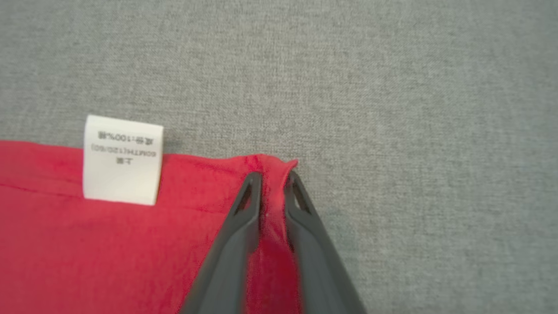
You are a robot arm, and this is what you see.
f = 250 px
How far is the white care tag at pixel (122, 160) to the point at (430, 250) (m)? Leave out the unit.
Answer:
0.123
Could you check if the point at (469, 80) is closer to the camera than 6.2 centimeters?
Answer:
No.
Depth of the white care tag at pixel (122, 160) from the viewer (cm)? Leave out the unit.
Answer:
8.8
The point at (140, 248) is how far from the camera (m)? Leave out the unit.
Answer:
0.088
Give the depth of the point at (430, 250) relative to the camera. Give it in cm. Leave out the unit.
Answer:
10.0
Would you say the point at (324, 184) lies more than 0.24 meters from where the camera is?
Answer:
No.
